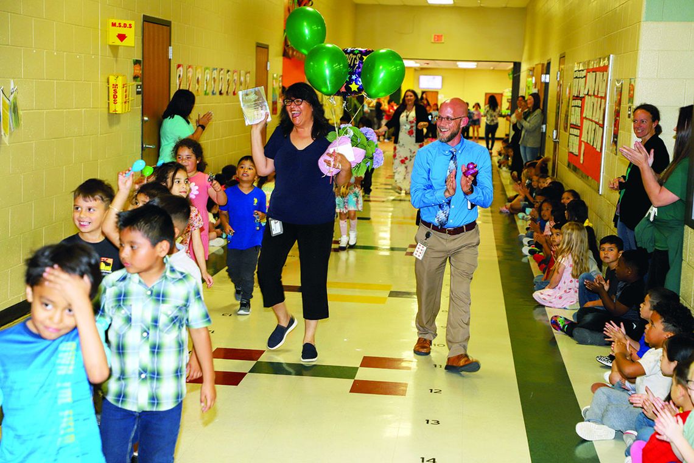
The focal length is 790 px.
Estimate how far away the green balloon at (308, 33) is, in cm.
571.9
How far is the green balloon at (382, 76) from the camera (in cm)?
519.5
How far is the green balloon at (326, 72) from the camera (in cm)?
509.8
